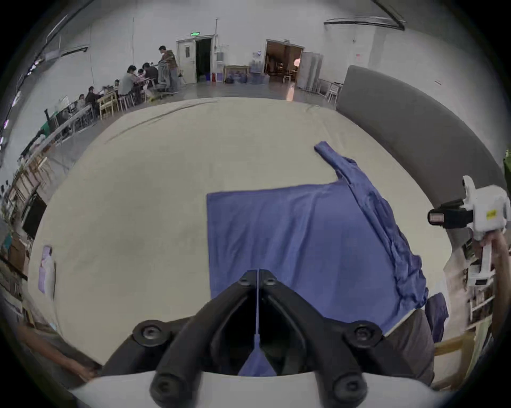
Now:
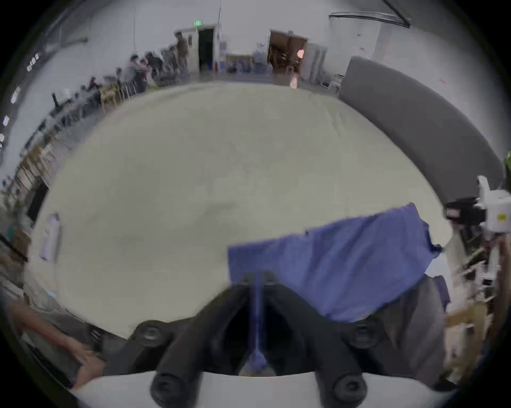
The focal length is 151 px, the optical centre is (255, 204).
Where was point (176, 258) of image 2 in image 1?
[162, 317]
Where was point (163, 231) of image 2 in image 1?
[147, 288]
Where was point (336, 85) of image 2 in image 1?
[333, 93]
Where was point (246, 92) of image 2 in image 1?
[239, 107]
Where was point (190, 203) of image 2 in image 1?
[171, 257]
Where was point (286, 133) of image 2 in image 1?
[280, 160]
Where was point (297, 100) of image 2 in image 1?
[293, 115]
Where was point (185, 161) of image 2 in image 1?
[167, 203]
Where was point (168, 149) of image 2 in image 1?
[151, 185]
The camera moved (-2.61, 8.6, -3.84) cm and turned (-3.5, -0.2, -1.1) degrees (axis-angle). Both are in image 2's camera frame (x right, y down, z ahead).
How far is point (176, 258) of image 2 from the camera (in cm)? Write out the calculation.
Same point in image 1: (162, 317)
Lens distortion: too large to triangulate
Depth by eye ≈ 22.9 cm
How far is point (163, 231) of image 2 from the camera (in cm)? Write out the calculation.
Same point in image 1: (147, 288)
Lens distortion: too large to triangulate
Depth by eye ≈ 25.3 cm
